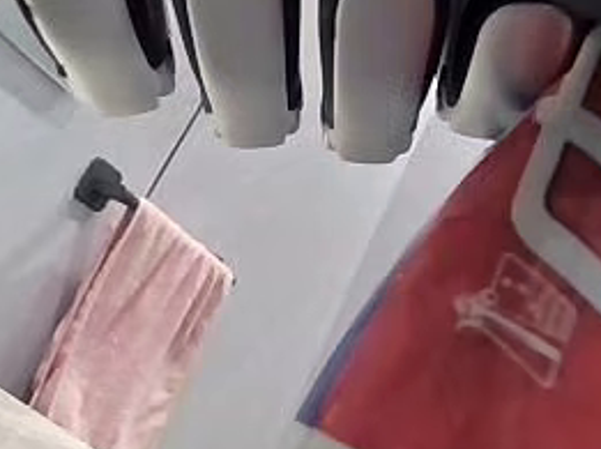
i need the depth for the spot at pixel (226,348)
About 126.1 centimetres.

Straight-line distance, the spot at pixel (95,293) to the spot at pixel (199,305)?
About 23.6 centimetres.

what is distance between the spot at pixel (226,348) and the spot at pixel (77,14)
About 119.6 centimetres.

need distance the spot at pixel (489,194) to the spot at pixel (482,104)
About 3.8 centimetres.

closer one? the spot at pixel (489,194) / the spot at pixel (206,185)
The spot at pixel (489,194).

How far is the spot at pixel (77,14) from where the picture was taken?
About 9.4 centimetres.

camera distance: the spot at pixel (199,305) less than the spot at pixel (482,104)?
No.

